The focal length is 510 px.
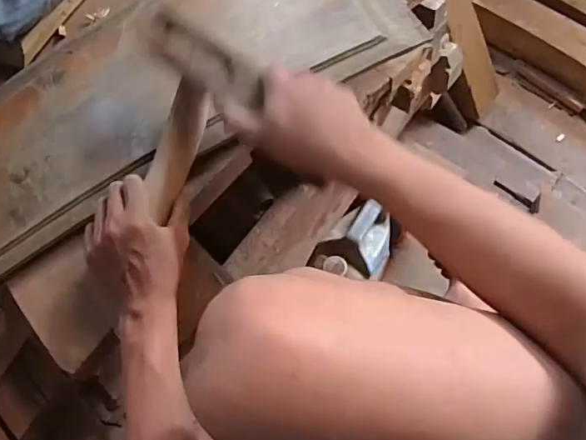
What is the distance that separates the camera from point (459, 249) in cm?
32.6

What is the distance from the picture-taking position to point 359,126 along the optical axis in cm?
38.1

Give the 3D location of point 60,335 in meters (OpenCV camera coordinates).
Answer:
(-0.236, 0.111, 0.471)

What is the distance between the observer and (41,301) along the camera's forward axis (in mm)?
491

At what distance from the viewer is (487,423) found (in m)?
0.246

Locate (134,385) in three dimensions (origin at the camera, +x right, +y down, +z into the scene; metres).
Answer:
(-0.134, 0.135, 0.399)

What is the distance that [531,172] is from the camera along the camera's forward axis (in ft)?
3.806

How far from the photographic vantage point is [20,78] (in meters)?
0.595

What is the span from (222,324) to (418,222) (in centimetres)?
15.4

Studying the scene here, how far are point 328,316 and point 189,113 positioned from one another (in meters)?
0.299

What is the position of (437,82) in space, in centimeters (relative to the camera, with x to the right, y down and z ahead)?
(24.6, -24.1, 83.9)

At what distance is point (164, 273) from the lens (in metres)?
0.439

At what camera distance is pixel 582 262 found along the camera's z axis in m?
0.280

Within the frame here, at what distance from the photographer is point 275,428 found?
24.1cm
